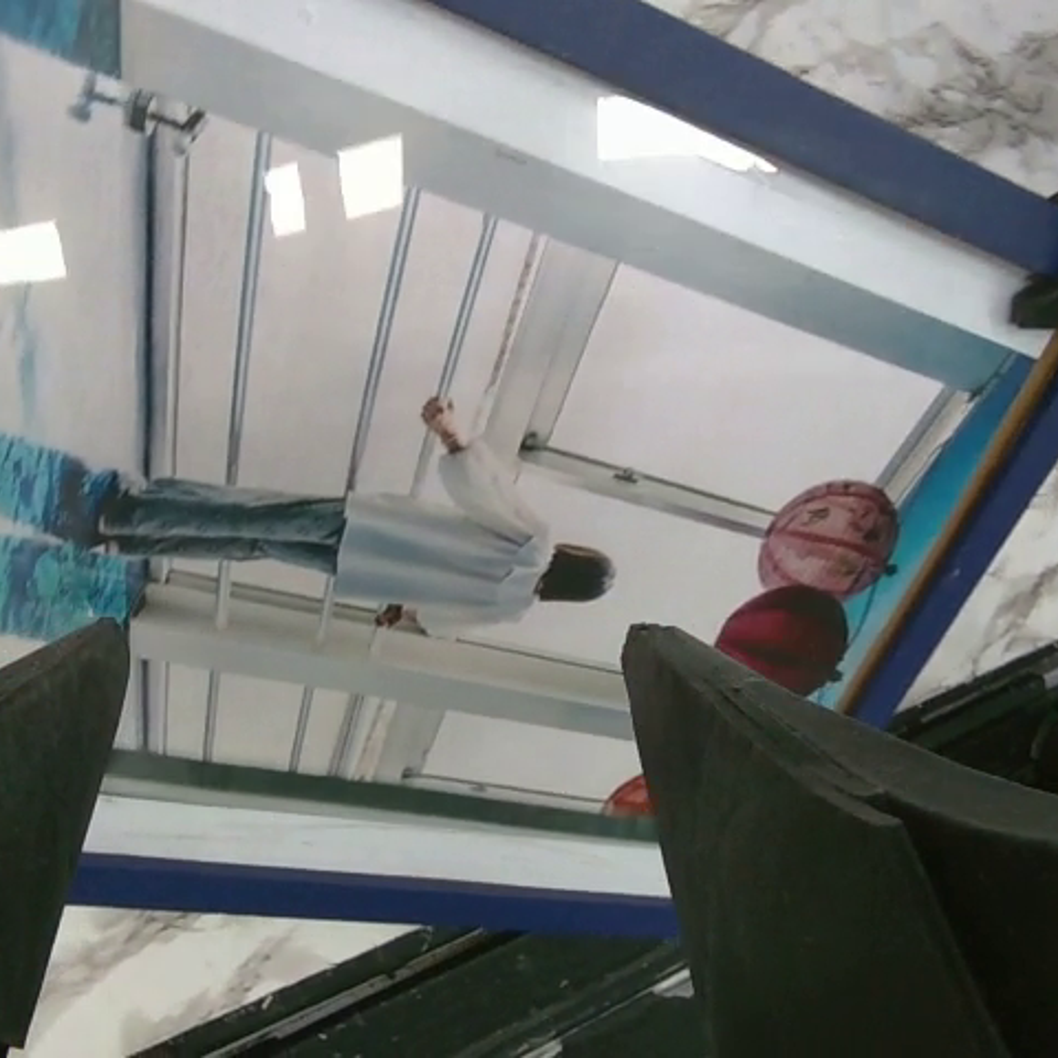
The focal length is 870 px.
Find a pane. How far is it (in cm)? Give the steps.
Position in the image: (704, 395)
Opposite edges: (715, 493), (779, 324)
Apparent span = sqrt((779 - 715)^2 + (493 - 324)^2) = 181 px
Real span: about 6.1 cm
Distance from the camera = focal length * real span / apparent span = 870 * 6.1 / 181 = 29.3 cm
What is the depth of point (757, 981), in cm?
9.7
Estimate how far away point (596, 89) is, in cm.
23.1
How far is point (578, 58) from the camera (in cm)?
22.6
